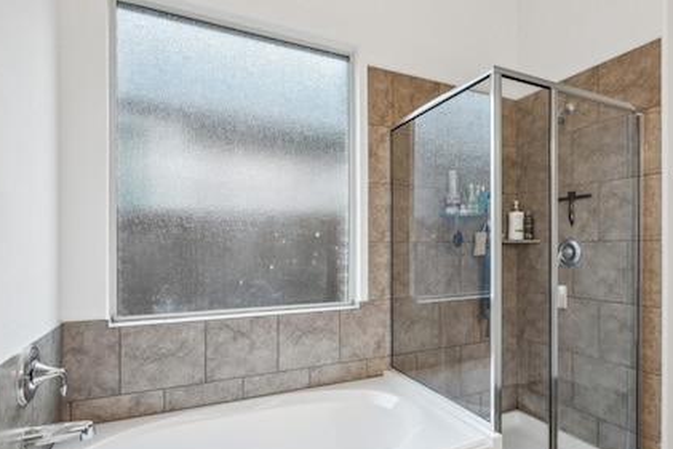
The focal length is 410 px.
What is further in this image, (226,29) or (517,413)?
(226,29)

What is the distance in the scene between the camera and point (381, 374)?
7.25 feet

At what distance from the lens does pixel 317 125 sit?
2263mm

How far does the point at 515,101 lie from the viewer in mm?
1787

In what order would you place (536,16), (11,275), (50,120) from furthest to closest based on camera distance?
(536,16)
(50,120)
(11,275)

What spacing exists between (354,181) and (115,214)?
1.13 metres

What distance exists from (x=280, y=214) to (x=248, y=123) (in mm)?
473

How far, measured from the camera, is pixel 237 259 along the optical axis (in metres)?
2.06

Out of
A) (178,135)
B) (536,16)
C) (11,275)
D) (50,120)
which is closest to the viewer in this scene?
(11,275)

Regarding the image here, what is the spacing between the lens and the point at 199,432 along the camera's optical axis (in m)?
1.74

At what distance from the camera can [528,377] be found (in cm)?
176

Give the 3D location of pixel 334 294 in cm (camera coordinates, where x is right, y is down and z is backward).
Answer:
(1, 39, -222)

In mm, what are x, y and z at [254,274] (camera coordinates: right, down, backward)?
(-385, 254, -2077)

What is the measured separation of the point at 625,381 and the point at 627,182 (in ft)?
3.33

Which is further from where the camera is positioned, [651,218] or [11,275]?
[651,218]

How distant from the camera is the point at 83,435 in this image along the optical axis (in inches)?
55.0

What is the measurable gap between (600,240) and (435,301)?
0.87 metres

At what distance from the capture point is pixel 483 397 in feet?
5.26

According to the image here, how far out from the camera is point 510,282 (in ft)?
5.44

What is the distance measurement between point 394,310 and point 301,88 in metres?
1.30

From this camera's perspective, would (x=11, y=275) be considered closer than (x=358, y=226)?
Yes

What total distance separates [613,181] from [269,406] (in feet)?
6.56

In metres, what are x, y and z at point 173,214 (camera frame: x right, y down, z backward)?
(-0.72, -0.03, -1.98)
